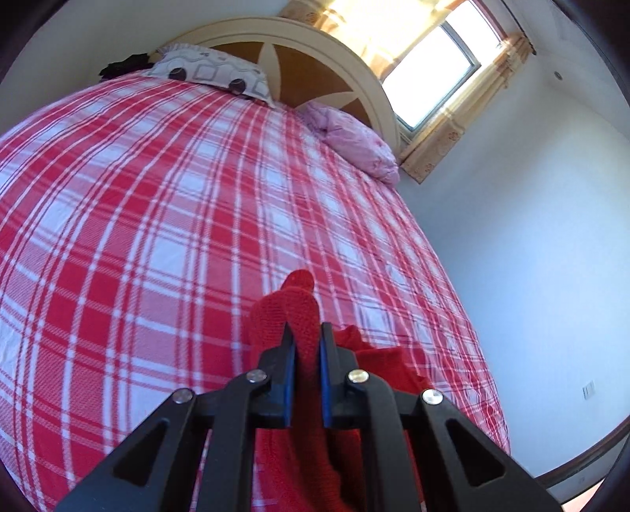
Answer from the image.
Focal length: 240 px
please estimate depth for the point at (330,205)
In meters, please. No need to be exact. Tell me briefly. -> The distance between the lens and the point at (330,205) is 0.59m.
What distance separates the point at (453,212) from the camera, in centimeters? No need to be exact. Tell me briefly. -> The point at (453,212) sits 178cm from the camera.
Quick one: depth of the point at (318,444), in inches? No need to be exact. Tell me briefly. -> The estimated depth of the point at (318,444) from the camera is 4in.
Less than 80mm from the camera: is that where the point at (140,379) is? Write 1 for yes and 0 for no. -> 0
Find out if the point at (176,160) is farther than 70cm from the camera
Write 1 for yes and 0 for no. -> 0
